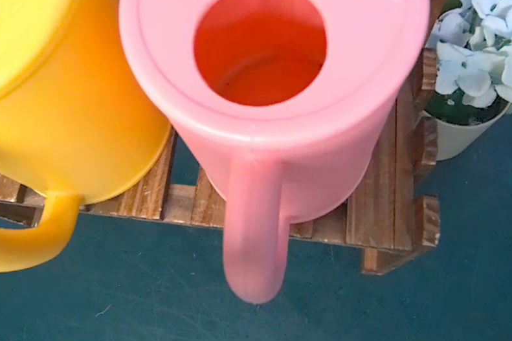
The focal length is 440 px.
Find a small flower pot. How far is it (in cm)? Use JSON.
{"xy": [494, 44], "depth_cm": 27.1}
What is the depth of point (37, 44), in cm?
13.8
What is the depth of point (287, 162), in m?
0.131
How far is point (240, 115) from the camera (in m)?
0.123
